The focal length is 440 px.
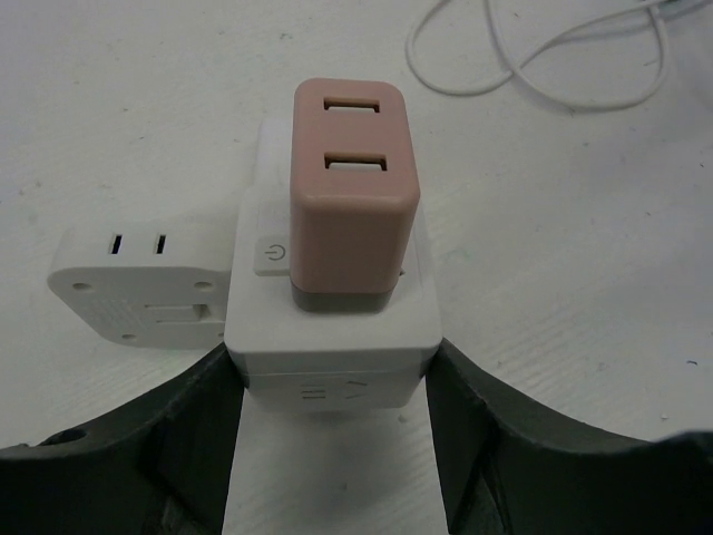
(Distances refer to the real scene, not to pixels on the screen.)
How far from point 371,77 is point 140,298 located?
160 mm

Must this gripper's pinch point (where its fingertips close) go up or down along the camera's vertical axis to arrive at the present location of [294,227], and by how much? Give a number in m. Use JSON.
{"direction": "up", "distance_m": 0.033}

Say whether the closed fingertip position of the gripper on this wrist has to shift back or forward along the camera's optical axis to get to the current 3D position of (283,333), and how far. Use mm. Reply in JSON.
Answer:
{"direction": "back", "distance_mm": 36}

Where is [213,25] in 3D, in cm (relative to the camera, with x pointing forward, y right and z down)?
(22.6, -7.9, -12.9)

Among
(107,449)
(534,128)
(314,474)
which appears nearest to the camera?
(107,449)

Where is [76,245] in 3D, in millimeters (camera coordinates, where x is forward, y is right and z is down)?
(128, -86, -8)

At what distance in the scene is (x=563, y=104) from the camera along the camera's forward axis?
0.233 m

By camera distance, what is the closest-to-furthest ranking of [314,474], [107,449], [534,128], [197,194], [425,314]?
1. [107,449]
2. [425,314]
3. [314,474]
4. [197,194]
5. [534,128]

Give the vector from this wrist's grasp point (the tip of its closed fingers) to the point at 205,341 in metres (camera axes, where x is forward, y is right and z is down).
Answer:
(0.028, -0.056, 0.004)

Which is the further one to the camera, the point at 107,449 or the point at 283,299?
the point at 283,299

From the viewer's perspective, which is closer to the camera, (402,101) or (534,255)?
(402,101)

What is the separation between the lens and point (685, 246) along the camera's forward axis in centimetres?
22.1

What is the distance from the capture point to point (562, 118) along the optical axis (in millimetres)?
232

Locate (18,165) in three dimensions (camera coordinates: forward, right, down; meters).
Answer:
(0.200, -0.161, -0.049)

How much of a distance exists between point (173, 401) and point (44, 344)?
5.23 inches

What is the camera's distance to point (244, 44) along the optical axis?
0.225 meters

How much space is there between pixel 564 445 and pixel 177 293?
0.119 metres

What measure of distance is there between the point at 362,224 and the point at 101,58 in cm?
21.0

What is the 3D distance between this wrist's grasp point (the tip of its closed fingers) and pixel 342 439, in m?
0.060

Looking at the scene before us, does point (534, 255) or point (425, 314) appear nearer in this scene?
point (425, 314)

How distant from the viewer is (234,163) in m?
0.209

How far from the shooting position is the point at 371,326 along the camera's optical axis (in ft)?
0.378

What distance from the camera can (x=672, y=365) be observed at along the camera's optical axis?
20.6 centimetres

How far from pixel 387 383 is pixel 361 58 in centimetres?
17.7

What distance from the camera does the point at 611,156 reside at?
0.753 feet

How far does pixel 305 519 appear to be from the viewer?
0.580ft

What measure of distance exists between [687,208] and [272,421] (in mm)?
235
